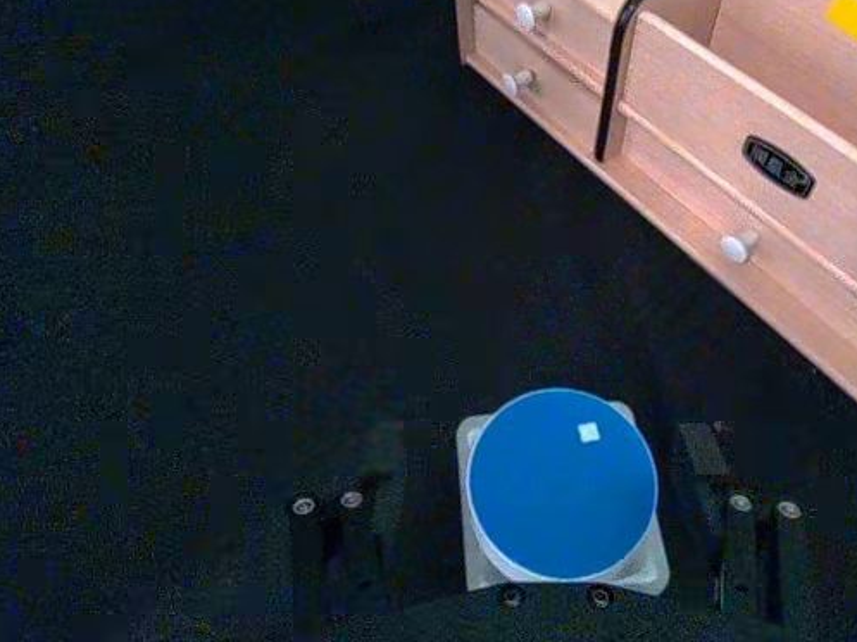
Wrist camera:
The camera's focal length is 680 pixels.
Tell me how far into the scene the blue lid sits, measured from the camera.
Approximately 7 inches.

Tell me how far into the scene the yellow label at x=852, y=16 sits, measured from the camera.
Approximately 10 inches.

Judging by the image, how wide do you think the blue lid is?
Approximately 2 inches.

